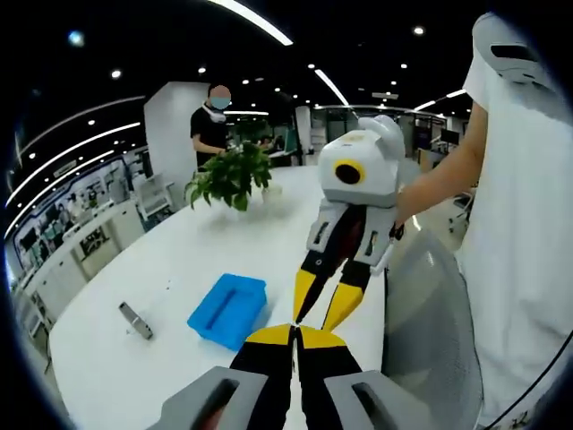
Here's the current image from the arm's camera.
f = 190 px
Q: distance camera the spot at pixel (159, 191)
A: About 226.8 cm
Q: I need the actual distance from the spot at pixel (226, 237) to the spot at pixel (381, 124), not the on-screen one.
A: About 67.5 cm
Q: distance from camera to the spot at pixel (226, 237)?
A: About 69.9 cm
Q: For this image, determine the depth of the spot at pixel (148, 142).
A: About 248.4 cm
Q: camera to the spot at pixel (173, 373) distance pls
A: About 24.3 cm
